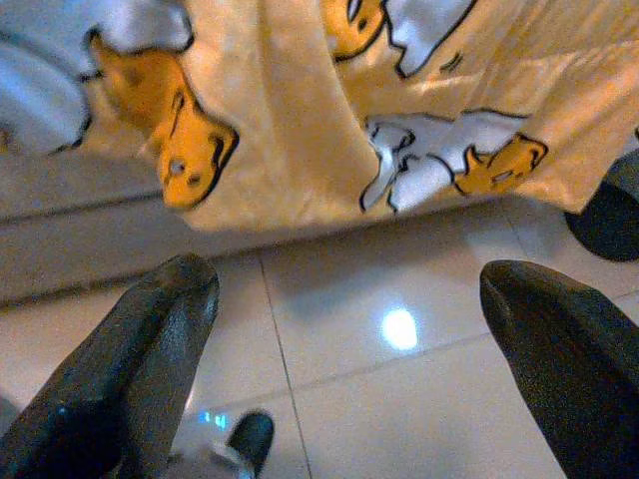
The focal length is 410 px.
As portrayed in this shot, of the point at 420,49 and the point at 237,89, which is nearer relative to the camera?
the point at 237,89

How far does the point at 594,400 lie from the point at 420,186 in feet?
1.577

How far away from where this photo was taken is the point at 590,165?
53.8 cm

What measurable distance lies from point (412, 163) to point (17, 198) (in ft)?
1.476

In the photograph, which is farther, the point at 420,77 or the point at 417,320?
the point at 417,320

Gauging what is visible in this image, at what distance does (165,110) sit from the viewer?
32.6 cm

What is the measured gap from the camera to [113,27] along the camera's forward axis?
281mm

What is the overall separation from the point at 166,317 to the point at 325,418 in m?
0.643

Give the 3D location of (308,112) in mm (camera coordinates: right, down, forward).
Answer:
(-9, -102, 328)

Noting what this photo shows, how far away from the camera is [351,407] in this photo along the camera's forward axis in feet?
2.172

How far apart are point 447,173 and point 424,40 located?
0.206m

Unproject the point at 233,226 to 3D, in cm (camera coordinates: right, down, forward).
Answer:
(-7.9, -1.1, 37.7)

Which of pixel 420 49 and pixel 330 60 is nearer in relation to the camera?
pixel 330 60

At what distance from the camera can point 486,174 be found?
21.80 inches

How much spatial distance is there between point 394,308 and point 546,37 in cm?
48.2

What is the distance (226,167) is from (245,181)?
0.023m

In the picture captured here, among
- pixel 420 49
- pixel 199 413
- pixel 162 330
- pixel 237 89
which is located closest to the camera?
pixel 162 330

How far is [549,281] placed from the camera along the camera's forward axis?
7.9 centimetres

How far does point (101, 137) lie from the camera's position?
33.9 centimetres

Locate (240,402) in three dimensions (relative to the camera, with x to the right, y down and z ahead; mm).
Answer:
(-125, 262, 648)

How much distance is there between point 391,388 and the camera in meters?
0.681

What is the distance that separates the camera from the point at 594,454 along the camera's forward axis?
6.7cm

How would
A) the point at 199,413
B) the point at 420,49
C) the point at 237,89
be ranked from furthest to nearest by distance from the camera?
the point at 199,413
the point at 420,49
the point at 237,89
